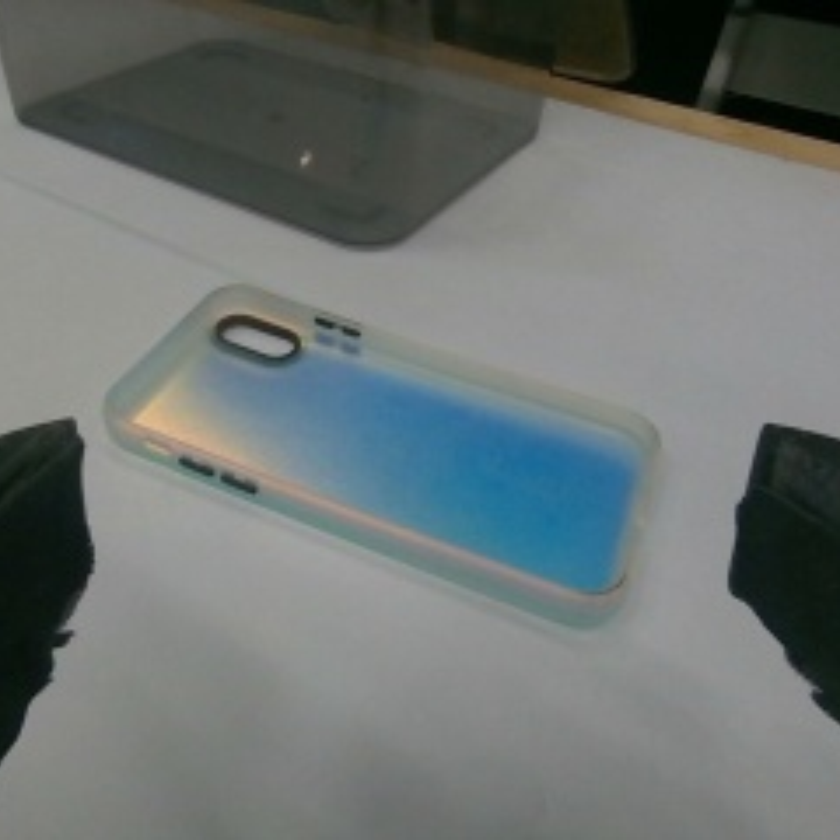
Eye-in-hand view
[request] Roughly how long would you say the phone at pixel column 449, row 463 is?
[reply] In the real world, the longest dimension of the phone at pixel column 449, row 463 is about 15.3 centimeters.
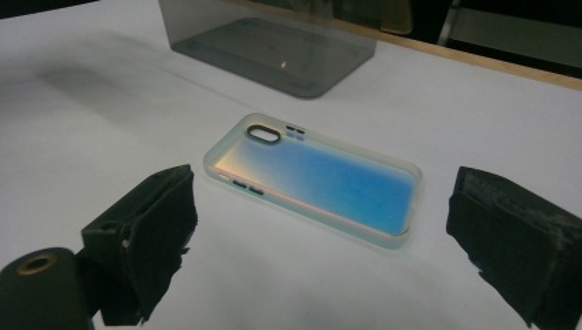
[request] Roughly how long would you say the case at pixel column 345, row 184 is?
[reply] In the real world, the longest dimension of the case at pixel column 345, row 184 is about 15.3 centimeters.
